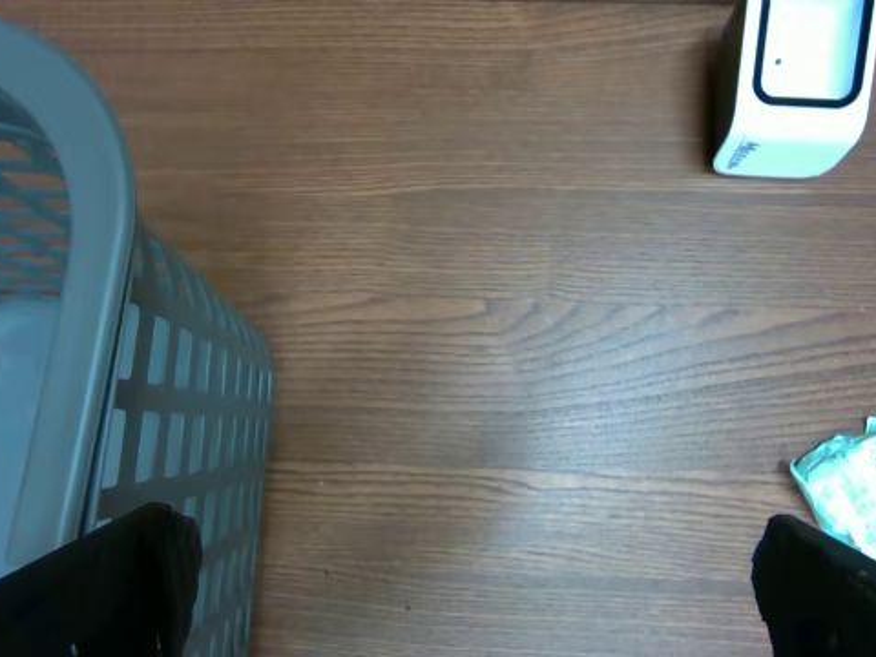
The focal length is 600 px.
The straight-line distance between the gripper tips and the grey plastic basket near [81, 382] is 11.6 cm.
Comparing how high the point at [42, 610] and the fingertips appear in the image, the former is lower.
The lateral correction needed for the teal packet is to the right.
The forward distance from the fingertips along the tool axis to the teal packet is 23.8 cm.
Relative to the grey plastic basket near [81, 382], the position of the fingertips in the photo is lower.
